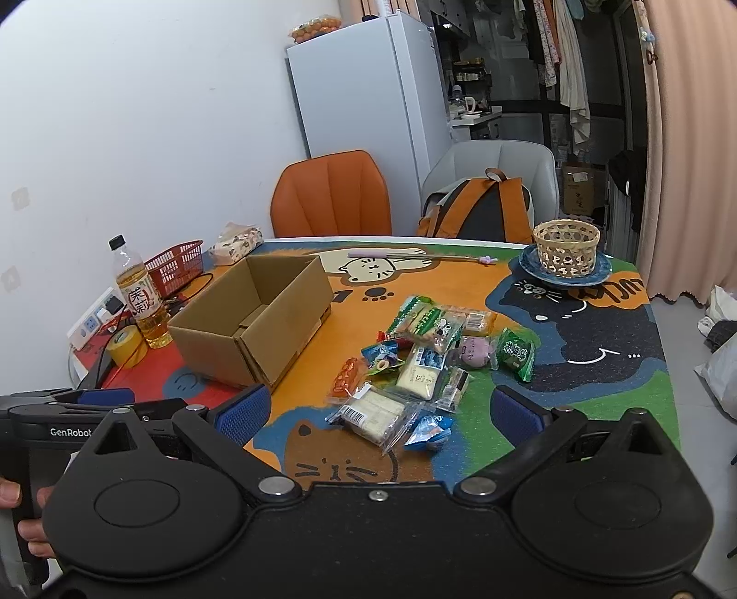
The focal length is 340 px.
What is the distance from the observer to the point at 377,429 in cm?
32.1

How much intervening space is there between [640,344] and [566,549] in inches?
17.74

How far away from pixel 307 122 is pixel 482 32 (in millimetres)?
2616

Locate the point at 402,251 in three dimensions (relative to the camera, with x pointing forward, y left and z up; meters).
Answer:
(0.718, -0.050, 0.110)

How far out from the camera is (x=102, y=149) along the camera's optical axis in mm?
655

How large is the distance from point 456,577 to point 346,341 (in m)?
0.455

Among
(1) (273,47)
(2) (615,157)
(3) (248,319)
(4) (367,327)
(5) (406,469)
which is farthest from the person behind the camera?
(2) (615,157)

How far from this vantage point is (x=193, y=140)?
92.8 cm

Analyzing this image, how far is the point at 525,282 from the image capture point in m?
0.531

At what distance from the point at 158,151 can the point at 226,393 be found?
0.854 m

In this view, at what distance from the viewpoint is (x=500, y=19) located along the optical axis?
7.840 ft

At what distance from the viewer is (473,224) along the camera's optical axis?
902 millimetres

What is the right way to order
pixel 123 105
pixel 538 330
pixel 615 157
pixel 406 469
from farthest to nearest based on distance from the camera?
pixel 615 157 > pixel 123 105 > pixel 538 330 > pixel 406 469

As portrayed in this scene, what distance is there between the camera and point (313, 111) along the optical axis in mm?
1277

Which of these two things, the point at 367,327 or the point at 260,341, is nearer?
the point at 260,341

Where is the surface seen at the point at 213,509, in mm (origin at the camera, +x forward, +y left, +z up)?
(45, 28, -34)

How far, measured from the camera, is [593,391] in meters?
0.321

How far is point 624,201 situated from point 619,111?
5.435 ft

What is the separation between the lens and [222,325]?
516 mm

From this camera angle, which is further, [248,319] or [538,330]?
[248,319]

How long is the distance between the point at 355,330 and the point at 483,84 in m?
3.062

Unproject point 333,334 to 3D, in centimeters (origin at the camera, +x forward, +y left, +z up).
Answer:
(50.7, 6.7, -4.5)

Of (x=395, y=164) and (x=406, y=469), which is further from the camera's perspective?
(x=395, y=164)
